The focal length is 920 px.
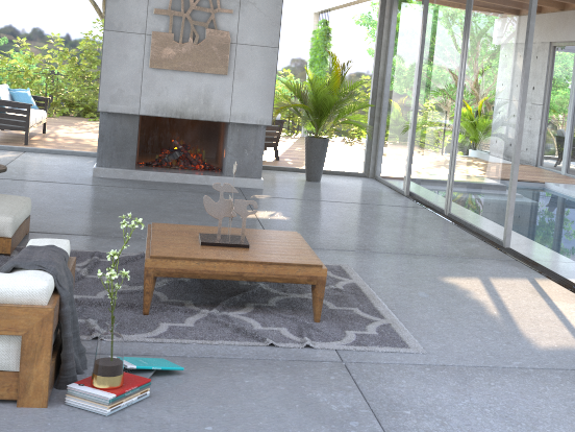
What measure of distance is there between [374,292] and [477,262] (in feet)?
5.82

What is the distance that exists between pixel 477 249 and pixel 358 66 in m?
5.57

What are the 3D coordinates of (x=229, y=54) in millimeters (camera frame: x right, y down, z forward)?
(-687, -1914, 10938)

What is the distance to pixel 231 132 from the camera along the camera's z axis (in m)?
11.2

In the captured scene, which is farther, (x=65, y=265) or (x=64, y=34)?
(x=64, y=34)

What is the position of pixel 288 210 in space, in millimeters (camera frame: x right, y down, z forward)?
(8, -63, 9750)

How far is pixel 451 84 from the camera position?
1047 cm

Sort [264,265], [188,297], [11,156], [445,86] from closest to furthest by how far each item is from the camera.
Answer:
[264,265], [188,297], [445,86], [11,156]

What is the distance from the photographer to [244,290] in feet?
20.0

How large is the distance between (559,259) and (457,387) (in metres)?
4.09

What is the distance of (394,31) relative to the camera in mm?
12918

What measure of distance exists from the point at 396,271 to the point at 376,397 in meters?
2.86

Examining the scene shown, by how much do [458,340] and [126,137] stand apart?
6.59 m

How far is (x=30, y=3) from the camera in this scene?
12.6 meters

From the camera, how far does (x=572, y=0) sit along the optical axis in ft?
52.9

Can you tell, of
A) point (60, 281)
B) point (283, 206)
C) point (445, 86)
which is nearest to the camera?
point (60, 281)

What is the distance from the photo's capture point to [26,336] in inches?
152

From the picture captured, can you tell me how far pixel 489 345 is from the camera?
534 centimetres

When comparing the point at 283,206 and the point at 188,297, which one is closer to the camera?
the point at 188,297

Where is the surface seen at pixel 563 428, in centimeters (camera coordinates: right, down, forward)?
(123, 94, 413)

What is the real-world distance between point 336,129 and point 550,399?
26.1ft

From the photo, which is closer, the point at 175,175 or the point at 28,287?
the point at 28,287

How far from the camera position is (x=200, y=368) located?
454 cm
